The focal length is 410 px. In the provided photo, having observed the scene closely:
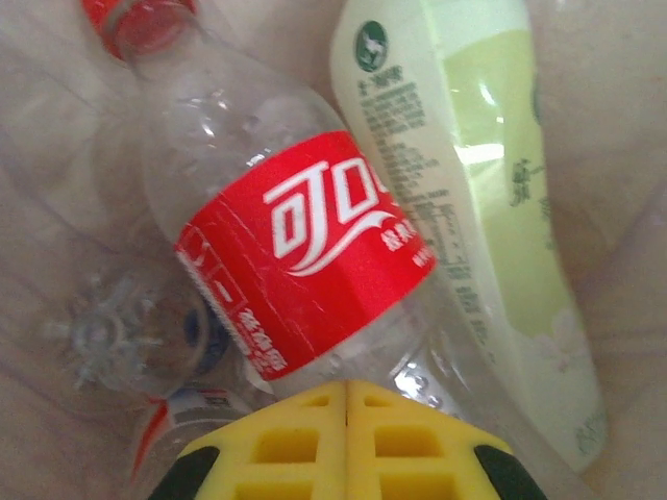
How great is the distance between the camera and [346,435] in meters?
0.066

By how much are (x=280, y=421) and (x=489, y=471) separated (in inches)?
1.36

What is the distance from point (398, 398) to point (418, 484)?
0.86 inches

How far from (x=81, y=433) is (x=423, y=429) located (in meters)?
0.277

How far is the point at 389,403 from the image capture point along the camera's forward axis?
7.7 cm

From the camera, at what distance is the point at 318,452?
0.062 m

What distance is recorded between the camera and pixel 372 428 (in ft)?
0.225

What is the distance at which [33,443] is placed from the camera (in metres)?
0.269

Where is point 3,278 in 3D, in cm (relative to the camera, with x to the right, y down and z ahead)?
(-17.3, 1.4, 20.8)

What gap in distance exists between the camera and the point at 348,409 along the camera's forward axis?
2.95 inches

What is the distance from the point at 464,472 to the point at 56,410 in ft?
0.960

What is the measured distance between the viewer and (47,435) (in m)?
0.268

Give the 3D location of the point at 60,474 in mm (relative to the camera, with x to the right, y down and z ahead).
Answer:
(-184, 149, 269)

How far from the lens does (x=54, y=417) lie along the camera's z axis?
26.1 centimetres

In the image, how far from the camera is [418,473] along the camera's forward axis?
0.057m

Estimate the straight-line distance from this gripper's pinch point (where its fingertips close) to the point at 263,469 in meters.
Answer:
0.037

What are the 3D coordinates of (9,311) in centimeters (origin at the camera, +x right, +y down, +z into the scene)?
(-17.6, 3.3, 21.7)
